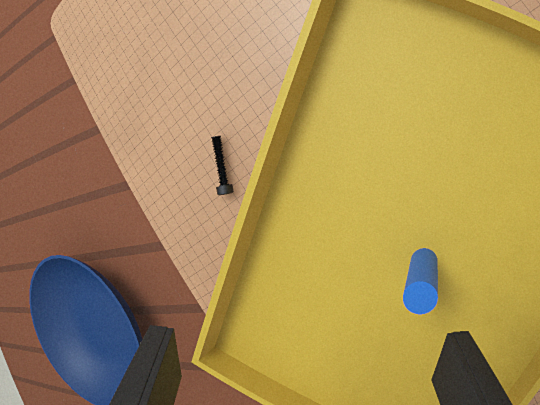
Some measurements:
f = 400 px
A straight line from the cylinder at column 421, row 282 to the tray at column 441, row 171 would be 8.3 cm long.
The image puts the spot at pixel column 264, row 279 at a depth of 29.7 cm.
Of the two, the bolt at column 221, row 168 and the cylinder at column 421, row 282, the one nearest the camera is the cylinder.
The distance between the lens and the tray at column 441, row 171 is 23.7 cm.
The distance between the lens and the bowl at column 83, row 326 is 39.4 cm.
In this image, the depth of the spot at pixel column 466, row 280 is roughly 24.0 cm.
